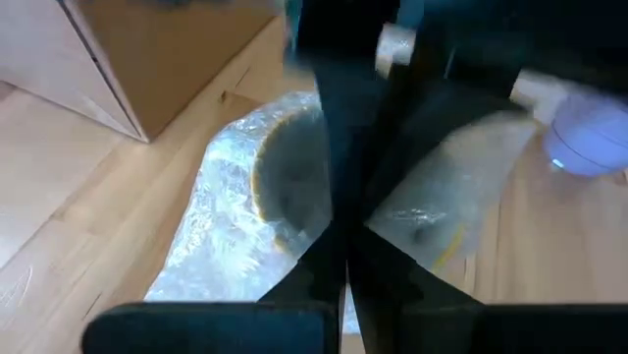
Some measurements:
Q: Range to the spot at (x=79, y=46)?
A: around 17.9 cm
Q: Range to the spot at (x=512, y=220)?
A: around 25.0 cm
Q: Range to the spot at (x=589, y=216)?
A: around 26.0 cm
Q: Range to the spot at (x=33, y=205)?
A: around 21.4 cm
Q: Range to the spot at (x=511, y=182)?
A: around 27.1 cm
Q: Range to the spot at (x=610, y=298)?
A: around 22.3 cm
